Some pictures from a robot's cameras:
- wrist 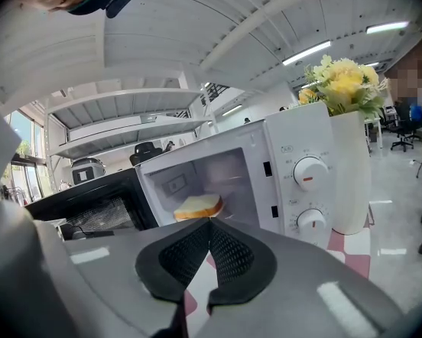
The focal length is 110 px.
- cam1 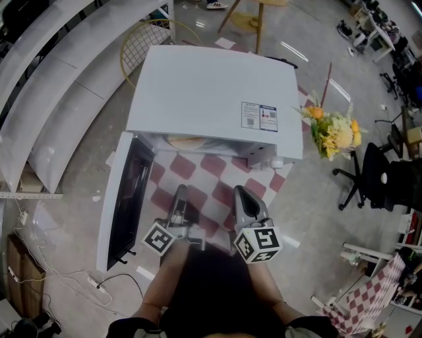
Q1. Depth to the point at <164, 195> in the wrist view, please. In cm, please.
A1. 37.4 cm

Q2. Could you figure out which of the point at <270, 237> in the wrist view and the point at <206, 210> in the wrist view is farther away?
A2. The point at <206, 210> in the wrist view

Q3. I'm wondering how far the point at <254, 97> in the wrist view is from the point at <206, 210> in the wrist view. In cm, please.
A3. 502.6 cm

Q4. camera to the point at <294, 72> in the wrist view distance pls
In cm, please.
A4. 260.2 cm

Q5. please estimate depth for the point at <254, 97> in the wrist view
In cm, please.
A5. 397.0 cm

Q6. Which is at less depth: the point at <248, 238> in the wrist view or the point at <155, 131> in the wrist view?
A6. The point at <248, 238> in the wrist view

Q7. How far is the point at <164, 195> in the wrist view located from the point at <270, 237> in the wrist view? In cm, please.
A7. 36.6 cm

